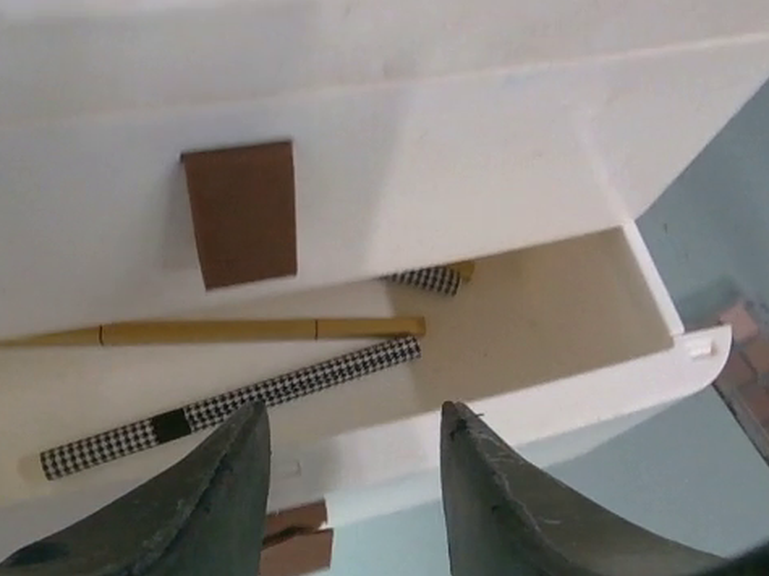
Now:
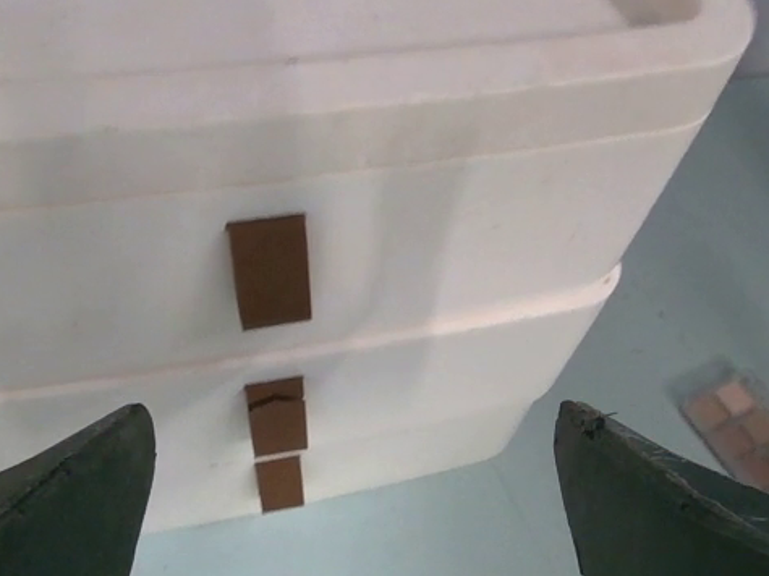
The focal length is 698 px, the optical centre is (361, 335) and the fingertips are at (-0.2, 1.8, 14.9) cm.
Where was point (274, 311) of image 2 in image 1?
[248, 265]
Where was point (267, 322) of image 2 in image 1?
[239, 279]
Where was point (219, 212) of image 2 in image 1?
[171, 138]
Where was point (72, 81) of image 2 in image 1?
out of view
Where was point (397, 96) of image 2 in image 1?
out of view
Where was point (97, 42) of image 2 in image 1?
out of view
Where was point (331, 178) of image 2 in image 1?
[331, 93]
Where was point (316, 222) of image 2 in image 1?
[307, 152]
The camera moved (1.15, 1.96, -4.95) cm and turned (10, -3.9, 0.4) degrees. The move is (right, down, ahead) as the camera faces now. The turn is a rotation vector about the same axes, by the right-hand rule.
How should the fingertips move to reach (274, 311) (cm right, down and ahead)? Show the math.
In image 1: (248, 265)
Lens distortion: small
With the camera's turn undone = (248, 265) rotated by (-10, 3.9, -0.4) degrees = (297, 388)
Disparity in y = 388 − 311 = 77 px
Pixels from centre = 388 − 335 = 53 px
Depth = (focal length × move down − pixels from centre × move ahead) / disparity = (698 × 1.96 − 53 × (-4.95)) / 77 = (1368.08 − (-262.35)) / 77 = 1630.43 / 77 = 21.2 cm
Right of the camera = (x − centre x) × depth / focal length = (274 − 361) × 21.2 / 698 = -2.6 cm
Down from the camera = (y − centre y) × depth / focal length = (311 − 335) × 21.2 / 698 = -0.7 cm
From the fingertips = (right, down, depth) − fingertips = (-2.6, -0.7, 21.2) − (-0.2, 1.8, 14.9) = (-2.4, -2.5, 6.3) cm
Would the fingertips close on that exact spot? no
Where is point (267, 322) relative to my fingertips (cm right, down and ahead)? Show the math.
In image 1: (239, 279)
Lens distortion: small
With the camera's turn undone = (239, 279) rotated by (-10, 3.9, -0.4) degrees = (287, 402)
Disparity in y = 402 − 322 = 80 px
Pixels from centre = 402 − 335 = 67 px
Depth = (focal length × move down − pixels from centre × move ahead) / disparity = (698 × 1.96 − 67 × (-4.95)) / 80 = (1368.08 − (-331.65)) / 80 = 1699.73 / 80 = 21.2 cm
Right of the camera = (x − centre x) × depth / focal length = (267 − 361) × 21.2 / 698 = -2.9 cm
Down from the camera = (y − centre y) × depth / focal length = (322 − 335) × 21.2 / 698 = -0.4 cm
From the fingertips = (right, down, depth) − fingertips = (-2.9, -0.4, 21.2) − (-0.2, 1.8, 14.9) = (-2.7, -2.2, 6.3) cm
Would the fingertips close on that exact spot? no
